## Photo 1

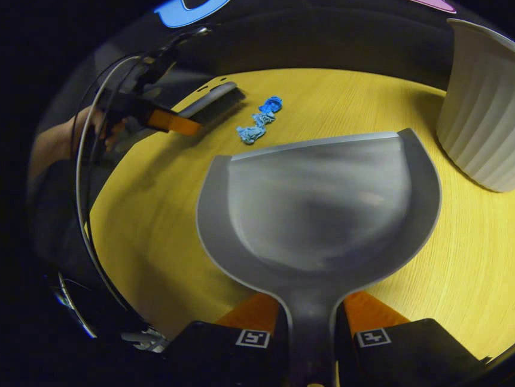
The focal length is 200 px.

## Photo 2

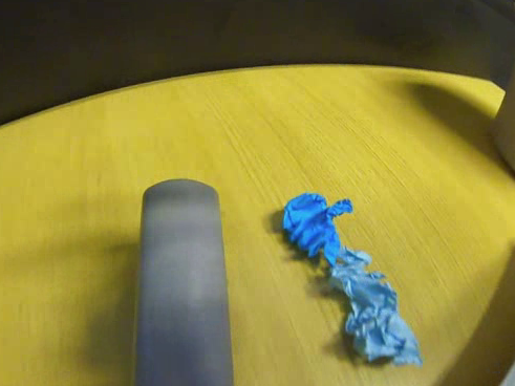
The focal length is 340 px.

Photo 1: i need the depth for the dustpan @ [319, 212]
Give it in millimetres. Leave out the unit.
155
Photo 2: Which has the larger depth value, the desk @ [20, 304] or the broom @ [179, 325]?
desk
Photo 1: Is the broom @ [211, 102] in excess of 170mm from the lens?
Yes
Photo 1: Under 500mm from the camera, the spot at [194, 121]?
Yes
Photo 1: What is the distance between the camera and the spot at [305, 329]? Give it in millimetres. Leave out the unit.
80
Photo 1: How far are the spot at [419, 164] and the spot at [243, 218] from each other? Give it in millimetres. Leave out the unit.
168
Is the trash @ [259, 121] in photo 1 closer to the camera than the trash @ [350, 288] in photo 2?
No
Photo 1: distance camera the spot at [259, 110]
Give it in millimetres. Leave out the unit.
350
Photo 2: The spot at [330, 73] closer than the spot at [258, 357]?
No
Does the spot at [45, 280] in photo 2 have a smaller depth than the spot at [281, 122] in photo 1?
Yes
